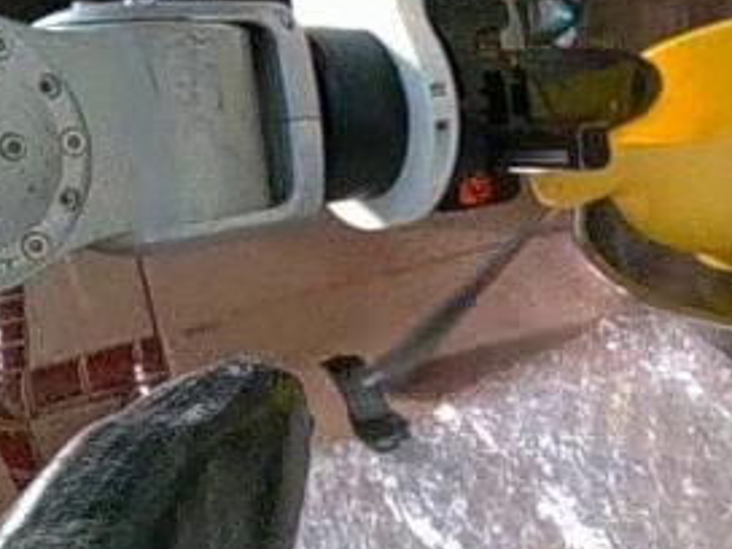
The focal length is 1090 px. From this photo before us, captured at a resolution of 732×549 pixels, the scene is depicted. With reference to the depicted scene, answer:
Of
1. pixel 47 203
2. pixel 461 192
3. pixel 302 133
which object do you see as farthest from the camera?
pixel 461 192

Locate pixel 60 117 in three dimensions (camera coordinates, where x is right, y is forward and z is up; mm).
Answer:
(-60, 235, 31)

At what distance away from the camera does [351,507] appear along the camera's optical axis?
280mm

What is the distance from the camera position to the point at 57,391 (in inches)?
15.45

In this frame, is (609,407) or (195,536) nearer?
(195,536)

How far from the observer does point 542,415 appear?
0.972 ft

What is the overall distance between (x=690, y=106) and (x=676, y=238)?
0.215 feet

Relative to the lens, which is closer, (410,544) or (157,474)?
(157,474)

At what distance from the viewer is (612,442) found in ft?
0.915

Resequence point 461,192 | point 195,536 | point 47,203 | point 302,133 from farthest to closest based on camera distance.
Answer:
point 461,192
point 302,133
point 47,203
point 195,536

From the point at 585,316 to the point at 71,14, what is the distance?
0.196m

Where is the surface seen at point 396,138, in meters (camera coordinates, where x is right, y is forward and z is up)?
(0.008, 0.275, 0.034)

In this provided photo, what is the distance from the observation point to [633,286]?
33.3 centimetres

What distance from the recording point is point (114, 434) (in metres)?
0.082

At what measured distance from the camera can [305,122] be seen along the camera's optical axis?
260 mm

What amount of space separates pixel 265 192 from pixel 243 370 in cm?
16.9

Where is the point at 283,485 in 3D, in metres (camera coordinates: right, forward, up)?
(-0.007, 0.096, -0.019)

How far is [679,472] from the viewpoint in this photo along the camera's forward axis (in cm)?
26.2

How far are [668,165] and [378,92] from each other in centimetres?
8.9

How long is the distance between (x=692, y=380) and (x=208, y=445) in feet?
0.779

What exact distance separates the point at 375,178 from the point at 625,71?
0.086 meters

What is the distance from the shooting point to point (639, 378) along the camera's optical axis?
302 mm

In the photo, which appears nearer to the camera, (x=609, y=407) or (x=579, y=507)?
(x=579, y=507)
